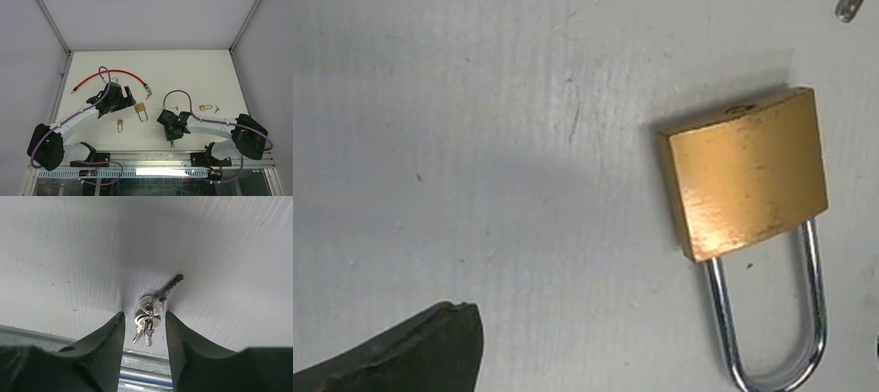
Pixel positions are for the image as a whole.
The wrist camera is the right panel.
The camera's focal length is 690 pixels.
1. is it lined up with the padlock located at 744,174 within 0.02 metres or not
No.
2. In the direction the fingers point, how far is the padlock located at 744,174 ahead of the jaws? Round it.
About 0.08 metres.
